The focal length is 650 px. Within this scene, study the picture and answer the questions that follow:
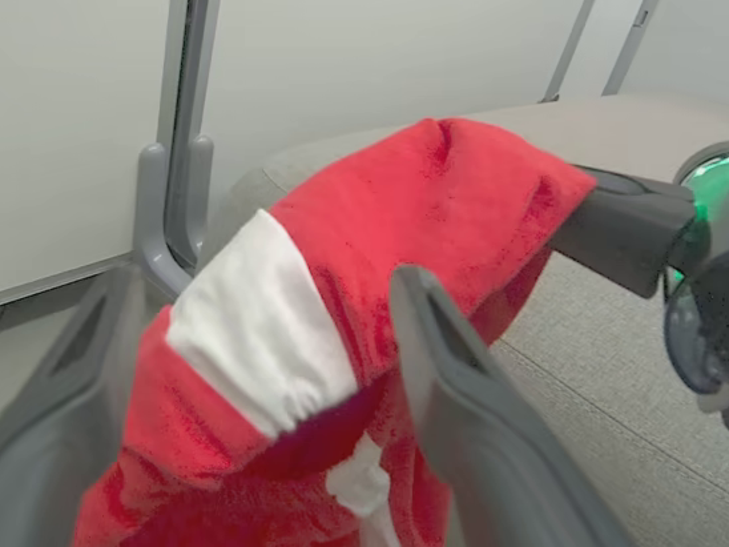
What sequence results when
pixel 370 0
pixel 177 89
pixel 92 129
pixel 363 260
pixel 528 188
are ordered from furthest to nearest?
pixel 370 0 > pixel 177 89 > pixel 92 129 > pixel 528 188 > pixel 363 260

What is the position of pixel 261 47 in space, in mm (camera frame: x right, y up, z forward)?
(-139, 309, 860)

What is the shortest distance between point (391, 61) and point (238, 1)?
1.206 feet

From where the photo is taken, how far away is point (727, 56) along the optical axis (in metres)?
1.355

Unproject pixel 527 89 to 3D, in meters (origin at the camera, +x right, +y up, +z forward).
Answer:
(0.377, 0.428, 1.538)

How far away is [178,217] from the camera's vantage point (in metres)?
0.903

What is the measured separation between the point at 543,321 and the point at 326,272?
35.2 centimetres

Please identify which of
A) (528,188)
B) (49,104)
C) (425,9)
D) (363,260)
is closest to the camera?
(363,260)

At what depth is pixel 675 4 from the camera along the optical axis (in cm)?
138.9

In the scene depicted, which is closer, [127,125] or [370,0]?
[127,125]

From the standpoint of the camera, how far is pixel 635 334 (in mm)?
460

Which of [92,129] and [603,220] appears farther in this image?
[92,129]

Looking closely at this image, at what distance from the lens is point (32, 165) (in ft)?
2.257

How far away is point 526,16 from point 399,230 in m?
1.343

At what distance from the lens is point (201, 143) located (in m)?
0.861

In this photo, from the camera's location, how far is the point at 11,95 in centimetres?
62.7

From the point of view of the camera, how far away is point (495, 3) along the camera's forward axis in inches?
48.77

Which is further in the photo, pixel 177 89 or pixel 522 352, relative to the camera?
pixel 177 89

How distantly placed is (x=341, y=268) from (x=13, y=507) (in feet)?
0.280

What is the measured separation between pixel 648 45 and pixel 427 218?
4.967 ft

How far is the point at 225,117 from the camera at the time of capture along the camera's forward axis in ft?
2.892

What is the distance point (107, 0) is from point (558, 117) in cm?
57.4

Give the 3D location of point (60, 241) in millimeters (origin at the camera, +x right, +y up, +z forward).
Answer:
(-378, 39, 771)
